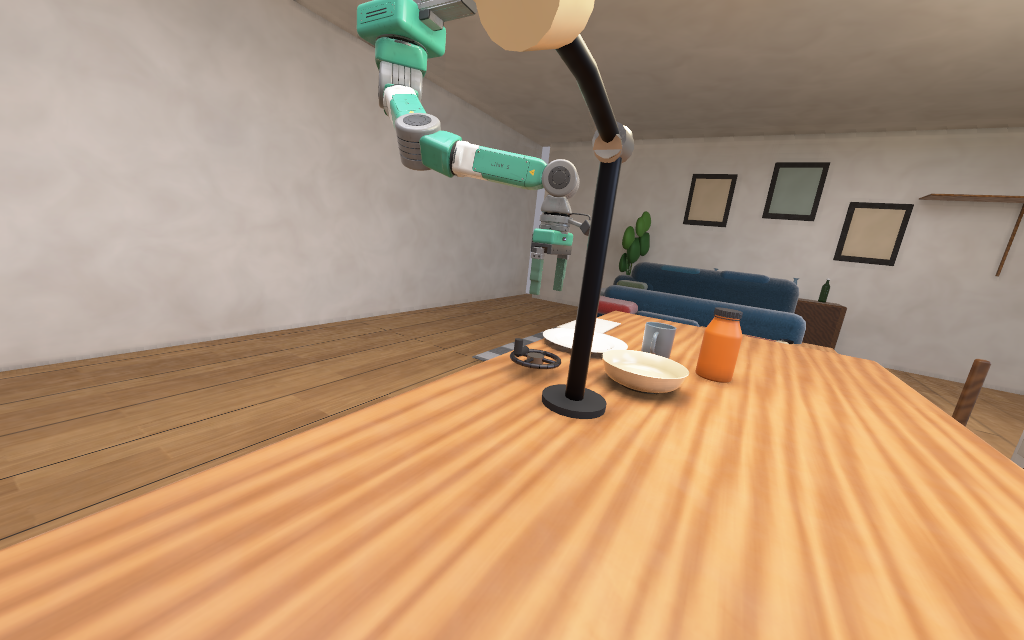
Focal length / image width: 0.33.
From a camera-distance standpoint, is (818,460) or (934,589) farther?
(818,460)

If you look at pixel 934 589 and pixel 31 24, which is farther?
pixel 31 24

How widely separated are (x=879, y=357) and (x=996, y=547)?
18.482 ft

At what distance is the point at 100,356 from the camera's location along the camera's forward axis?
2427mm

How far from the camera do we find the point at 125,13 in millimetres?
2221

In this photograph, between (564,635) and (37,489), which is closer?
(564,635)

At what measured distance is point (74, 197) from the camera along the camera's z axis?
2198 millimetres

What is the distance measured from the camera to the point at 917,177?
4161 mm

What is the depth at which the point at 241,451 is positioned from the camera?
164.5 centimetres

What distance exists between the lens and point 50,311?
2209 mm

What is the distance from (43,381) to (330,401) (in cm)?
152.8

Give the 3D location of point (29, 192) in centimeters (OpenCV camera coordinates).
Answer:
(-267.4, -70.7, 205.9)

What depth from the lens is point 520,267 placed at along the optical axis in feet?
22.541

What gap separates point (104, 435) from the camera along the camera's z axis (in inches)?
64.96

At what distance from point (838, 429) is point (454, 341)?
10.274ft

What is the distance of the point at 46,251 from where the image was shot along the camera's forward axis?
84.68 inches

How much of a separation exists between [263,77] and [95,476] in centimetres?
289.4

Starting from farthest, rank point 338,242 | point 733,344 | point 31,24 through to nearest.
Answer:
point 338,242
point 31,24
point 733,344

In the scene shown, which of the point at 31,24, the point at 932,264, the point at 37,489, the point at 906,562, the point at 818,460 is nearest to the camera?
the point at 906,562

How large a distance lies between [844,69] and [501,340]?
3.720 m

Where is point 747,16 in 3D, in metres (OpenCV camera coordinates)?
(1.603, -2.066, 2.529)

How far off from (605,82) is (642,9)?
4.054ft

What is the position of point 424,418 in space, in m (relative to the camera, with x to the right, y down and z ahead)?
(-0.142, 0.160, 0.603)
